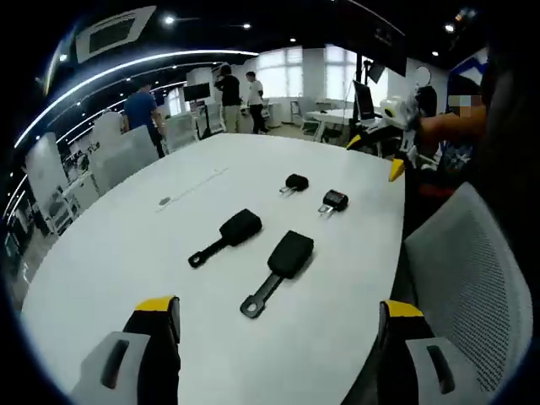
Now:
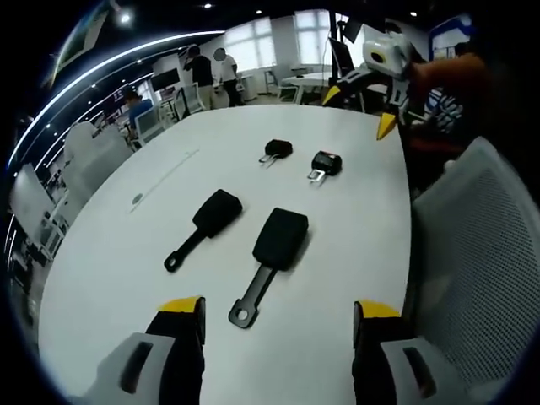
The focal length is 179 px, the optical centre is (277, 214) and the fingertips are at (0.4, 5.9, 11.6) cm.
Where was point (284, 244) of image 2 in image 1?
[293, 259]
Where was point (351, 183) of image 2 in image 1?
[355, 219]
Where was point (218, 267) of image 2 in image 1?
[236, 269]
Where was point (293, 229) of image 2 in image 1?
[301, 248]
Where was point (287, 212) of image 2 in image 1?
[298, 234]
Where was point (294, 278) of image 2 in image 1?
[297, 286]
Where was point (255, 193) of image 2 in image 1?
[273, 217]
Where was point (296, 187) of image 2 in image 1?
[307, 217]
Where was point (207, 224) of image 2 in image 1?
[231, 235]
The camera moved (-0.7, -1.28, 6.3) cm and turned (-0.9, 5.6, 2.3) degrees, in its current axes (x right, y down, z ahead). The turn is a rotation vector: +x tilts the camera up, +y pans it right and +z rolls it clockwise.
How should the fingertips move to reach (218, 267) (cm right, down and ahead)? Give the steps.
Same point in image 1: (236, 269)
Lens distortion: too large to triangulate
Depth: about 21.3 cm
Right of the camera: about -7.6 cm
Down from the camera: about 6.8 cm
Offset = (right, down, depth) - fingertips = (-7.6, 6.8, 21.3) - (0.4, 5.9, 11.6) = (-8.0, 0.9, 9.7) cm
Between the fingers? no
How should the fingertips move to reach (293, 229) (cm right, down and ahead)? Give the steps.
Same point in image 1: (301, 248)
Lens distortion: too large to triangulate
Depth: about 20.6 cm
Right of the camera = (x - centre x) * depth / focal length = (293 - 277) * 20.6 / 179 = 1.8 cm
Down from the camera = (y - centre y) * depth / focal length = (229 - 214) * 20.6 / 179 = 1.7 cm
Offset = (right, down, depth) - fingertips = (1.8, 1.7, 20.6) - (0.4, 5.9, 11.6) = (1.4, -4.2, 9.0) cm
Between the fingers? no
